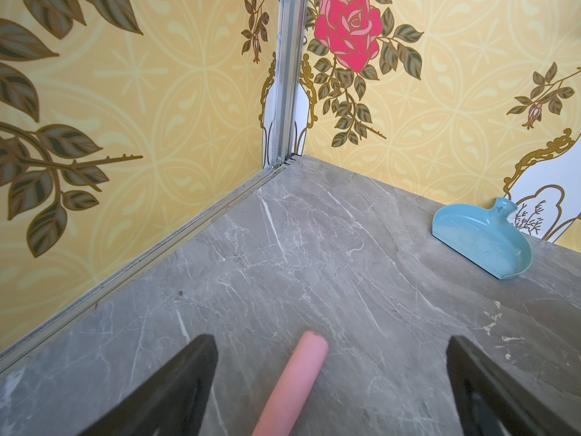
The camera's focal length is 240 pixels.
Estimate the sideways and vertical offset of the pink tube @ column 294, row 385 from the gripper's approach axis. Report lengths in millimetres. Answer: It's 22 mm left and 90 mm down in the gripper's frame.
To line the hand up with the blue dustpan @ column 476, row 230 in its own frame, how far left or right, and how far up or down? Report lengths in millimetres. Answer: Shift 255 mm right and 126 mm down.
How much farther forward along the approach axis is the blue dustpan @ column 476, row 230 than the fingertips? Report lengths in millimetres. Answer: I'd say 293 mm.
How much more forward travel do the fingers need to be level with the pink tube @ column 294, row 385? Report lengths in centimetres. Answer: Around 3.8 cm to go.
